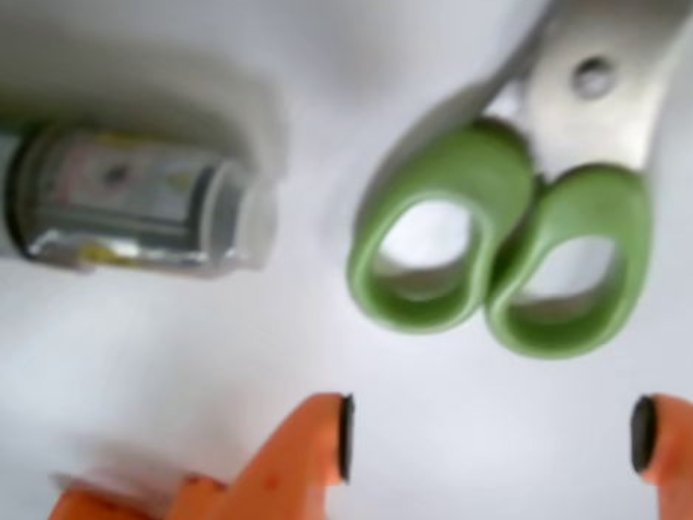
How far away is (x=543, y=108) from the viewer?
0.068m

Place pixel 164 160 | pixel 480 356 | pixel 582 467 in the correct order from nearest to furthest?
pixel 164 160, pixel 480 356, pixel 582 467

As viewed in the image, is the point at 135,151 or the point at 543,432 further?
the point at 543,432

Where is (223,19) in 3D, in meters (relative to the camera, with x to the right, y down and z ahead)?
(-0.016, -0.033, 0.072)

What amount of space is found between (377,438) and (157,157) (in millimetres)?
95

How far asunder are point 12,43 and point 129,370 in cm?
7.9

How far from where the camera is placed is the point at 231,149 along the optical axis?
0.085m

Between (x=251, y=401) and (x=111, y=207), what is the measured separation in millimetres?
75

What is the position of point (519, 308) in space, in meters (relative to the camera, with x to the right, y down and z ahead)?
(0.033, 0.009, 0.093)

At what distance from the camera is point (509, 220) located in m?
0.077

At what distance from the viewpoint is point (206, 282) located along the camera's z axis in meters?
0.106

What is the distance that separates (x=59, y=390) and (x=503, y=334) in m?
0.122

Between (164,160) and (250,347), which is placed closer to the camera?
(164,160)

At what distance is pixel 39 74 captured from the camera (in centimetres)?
8.3

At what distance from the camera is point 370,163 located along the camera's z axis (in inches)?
3.21

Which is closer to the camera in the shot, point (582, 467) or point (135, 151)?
point (135, 151)

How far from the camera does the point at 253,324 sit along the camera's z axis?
0.369ft

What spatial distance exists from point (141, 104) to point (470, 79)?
0.051m

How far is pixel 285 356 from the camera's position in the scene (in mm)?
118

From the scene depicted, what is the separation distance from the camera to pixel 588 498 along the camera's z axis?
14.0cm

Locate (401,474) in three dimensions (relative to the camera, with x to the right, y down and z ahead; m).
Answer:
(0.016, 0.065, 0.148)

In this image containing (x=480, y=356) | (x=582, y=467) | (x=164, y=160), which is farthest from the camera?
(x=582, y=467)

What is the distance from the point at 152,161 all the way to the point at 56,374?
92 mm
